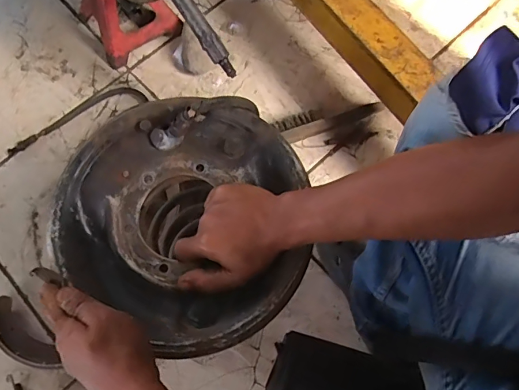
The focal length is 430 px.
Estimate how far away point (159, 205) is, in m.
0.411
